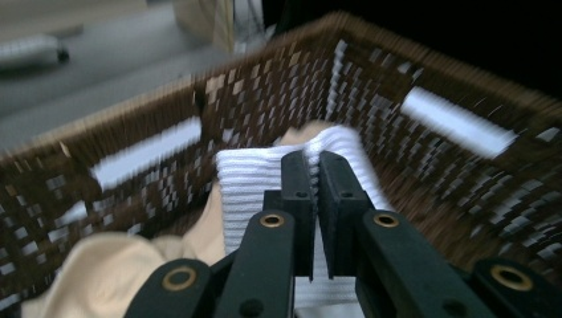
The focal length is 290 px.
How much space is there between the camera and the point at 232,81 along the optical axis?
0.212m

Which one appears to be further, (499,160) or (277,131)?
(277,131)

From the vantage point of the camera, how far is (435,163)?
9.84 inches

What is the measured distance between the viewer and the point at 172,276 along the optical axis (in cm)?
5.7

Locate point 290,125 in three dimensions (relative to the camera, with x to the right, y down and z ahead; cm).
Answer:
(1.0, -3.4, 28.8)

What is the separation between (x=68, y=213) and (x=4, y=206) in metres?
0.031

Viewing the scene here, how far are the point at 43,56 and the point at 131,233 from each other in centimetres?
170.9

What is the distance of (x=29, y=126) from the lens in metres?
1.176

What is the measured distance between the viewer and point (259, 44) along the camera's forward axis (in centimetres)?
168.2

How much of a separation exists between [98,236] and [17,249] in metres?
0.040

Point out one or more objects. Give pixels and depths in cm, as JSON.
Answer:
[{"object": "beige sock", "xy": [100, 278], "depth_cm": 18.6}, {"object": "basket wall", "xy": [279, 100], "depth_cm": 25.7}]

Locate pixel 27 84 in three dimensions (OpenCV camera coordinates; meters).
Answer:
(-1.212, -0.358, 1.361)

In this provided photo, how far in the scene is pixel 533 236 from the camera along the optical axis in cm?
21.5

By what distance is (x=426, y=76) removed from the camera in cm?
22.1

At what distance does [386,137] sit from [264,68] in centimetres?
13.4

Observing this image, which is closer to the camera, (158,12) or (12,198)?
(12,198)

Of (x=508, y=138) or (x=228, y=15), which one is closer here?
(x=508, y=138)

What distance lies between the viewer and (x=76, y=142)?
159 millimetres
